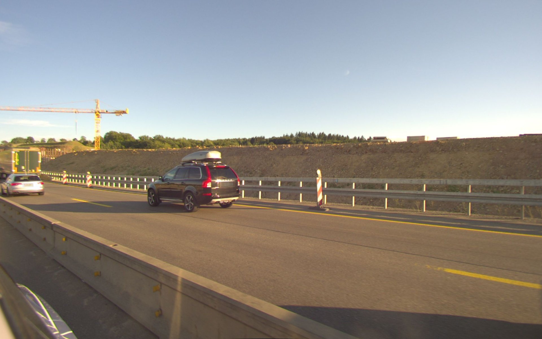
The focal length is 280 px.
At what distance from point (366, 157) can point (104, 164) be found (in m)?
46.0

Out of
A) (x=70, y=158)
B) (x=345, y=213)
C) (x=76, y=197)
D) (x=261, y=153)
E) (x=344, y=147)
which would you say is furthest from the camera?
(x=70, y=158)

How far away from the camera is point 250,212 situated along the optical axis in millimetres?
10406

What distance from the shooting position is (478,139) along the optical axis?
17.0 meters

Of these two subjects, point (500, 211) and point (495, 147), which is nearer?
point (500, 211)

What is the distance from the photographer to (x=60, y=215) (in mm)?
10389

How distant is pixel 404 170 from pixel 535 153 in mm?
5871

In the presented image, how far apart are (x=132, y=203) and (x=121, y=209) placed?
8.05 ft

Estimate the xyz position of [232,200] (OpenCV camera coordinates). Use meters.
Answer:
(-1.07, 0.99, 8.84)

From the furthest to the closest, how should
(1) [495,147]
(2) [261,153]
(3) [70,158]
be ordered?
1. (3) [70,158]
2. (2) [261,153]
3. (1) [495,147]

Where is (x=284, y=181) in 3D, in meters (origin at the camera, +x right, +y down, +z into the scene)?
(0.85, 0.62, 13.97)

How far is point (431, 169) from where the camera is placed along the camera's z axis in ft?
52.7

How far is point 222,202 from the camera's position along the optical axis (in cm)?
909

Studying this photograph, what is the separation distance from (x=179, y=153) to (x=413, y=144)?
29.2m

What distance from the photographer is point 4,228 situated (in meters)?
7.87

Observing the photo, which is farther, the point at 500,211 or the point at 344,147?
the point at 344,147

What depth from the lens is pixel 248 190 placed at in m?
9.18

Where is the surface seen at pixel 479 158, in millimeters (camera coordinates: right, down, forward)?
(11541, -514, 15311)

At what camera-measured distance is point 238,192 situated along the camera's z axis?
29.8 ft

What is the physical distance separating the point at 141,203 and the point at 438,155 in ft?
55.8

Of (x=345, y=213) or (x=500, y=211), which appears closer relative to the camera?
(x=345, y=213)

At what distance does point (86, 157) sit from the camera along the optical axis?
2369 inches

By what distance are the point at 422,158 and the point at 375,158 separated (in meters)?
3.01
